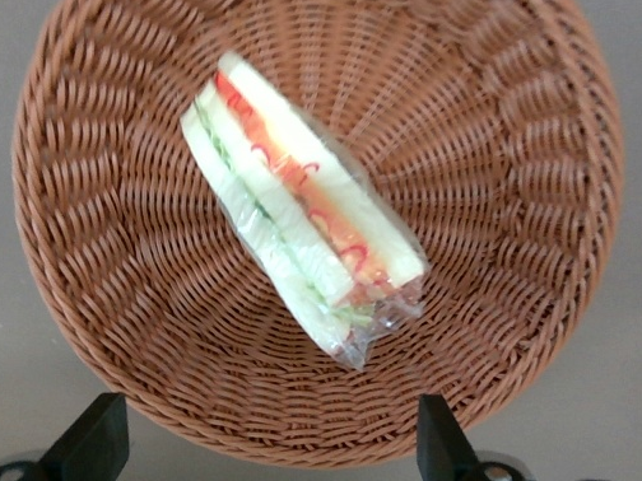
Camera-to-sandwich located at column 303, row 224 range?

18.8 cm

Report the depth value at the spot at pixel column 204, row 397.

28.3 cm

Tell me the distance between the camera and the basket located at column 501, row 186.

27.6 cm

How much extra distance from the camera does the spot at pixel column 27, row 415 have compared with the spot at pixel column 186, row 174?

6.2 cm

